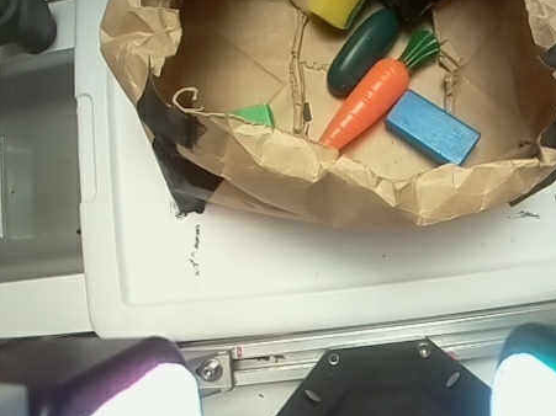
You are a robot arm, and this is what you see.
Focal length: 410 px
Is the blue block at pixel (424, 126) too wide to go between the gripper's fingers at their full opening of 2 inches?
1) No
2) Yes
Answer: 1
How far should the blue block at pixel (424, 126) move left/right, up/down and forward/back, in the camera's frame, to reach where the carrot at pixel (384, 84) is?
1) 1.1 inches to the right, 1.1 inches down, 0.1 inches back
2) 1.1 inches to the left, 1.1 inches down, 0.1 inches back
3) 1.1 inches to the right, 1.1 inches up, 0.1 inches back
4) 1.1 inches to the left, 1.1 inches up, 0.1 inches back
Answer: 4
